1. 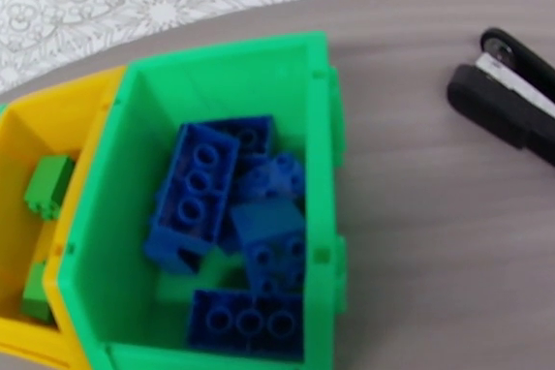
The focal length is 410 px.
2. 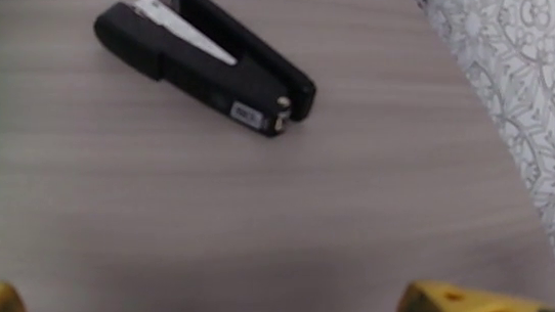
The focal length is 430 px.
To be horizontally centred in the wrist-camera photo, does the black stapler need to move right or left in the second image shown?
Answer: right
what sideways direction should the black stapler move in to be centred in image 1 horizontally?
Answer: left
